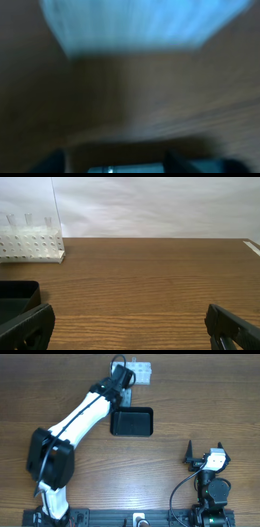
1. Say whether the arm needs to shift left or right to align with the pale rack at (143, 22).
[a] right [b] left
a
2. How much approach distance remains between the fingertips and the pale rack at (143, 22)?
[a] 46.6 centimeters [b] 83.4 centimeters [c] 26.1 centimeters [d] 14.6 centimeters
d
